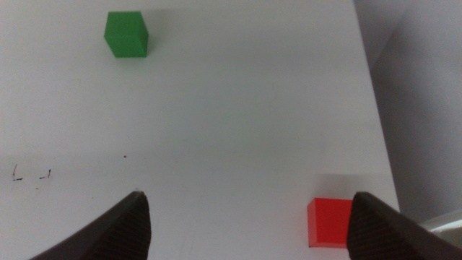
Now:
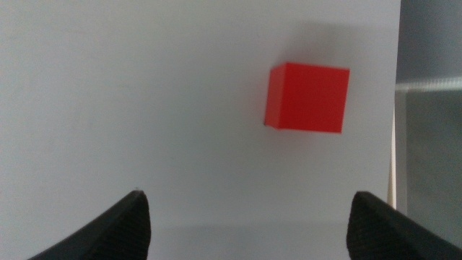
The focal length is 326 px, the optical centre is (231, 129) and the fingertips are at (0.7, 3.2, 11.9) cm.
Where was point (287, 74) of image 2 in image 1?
[317, 205]
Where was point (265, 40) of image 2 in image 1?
[300, 186]
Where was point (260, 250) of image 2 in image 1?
out of view
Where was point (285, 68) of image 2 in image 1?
[314, 201]
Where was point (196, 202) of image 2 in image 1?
out of view
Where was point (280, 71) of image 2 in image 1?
[312, 204]
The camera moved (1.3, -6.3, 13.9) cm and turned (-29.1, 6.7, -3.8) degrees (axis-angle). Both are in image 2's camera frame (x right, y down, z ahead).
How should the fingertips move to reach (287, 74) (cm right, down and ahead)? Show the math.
In image 1: (317, 205)
Lens distortion: small
Without the rotation = (317, 205) rotated by (29.1, -6.7, 3.8) degrees = (278, 40)
Disparity in y = 40 - 74 = -34 px
Pixels from centre = 40 - 129 = -89 px
Depth = (focal length * move down - pixels from centre * move ahead) / disparity = (326 * (-6.3) - (-89) * 13.9) / (-34) = (-2053.8 - (-1237.1)) / (-34) = -816.7 / (-34) = 24.0 cm
Right of the camera = (x - centre x) * depth / focal length = (287 - 231) * 24.0 / 326 = 4.1 cm
Down from the camera = (y - centre y) * depth / focal length = (74 - 129) * 24.0 / 326 = -4.0 cm
From the fingertips = (right, down, depth) - fingertips = (4.1, -4.0, 24.0) - (0.7, 3.2, 11.9) = (3.4, -7.2, 12.1) cm
Between the fingers? no
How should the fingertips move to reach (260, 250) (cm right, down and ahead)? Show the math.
In image 1: out of view, so can't triangulate
Estimated depth ~ 29.9 cm
Right of the camera = (x - centre x) * depth / focal length = (260 - 231) * 29.9 / 326 = 2.7 cm
Down from the camera = (y - centre y) * depth / focal length = (250 - 129) * 29.9 / 326 = 11.1 cm
From the fingertips = (right, down, depth) - fingertips = (2.7, 11.1, 29.9) - (0.7, 3.2, 11.9) = (2.0, 7.9, 18.0) cm
Between the fingers? no
